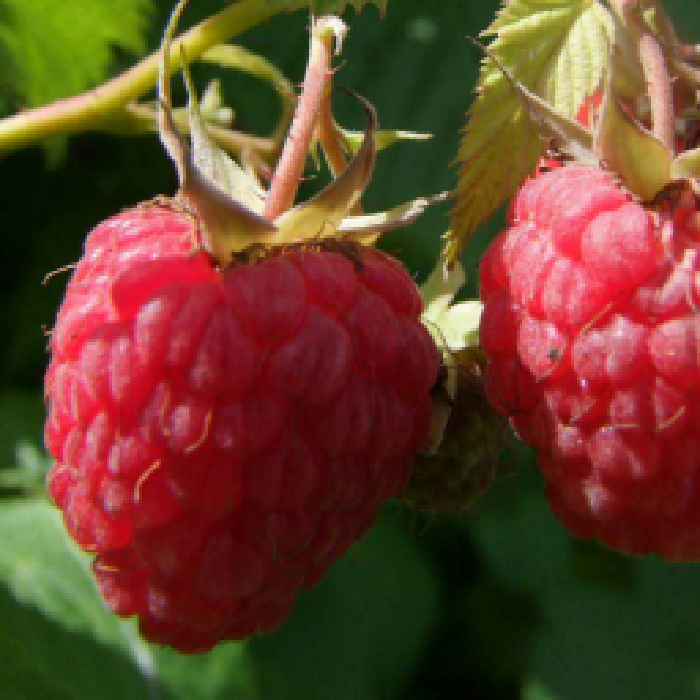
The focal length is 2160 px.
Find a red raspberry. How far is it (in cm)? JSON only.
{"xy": [228, 419], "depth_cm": 11.0}
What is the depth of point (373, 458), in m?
0.113
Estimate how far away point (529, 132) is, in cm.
12.2
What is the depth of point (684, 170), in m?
0.118
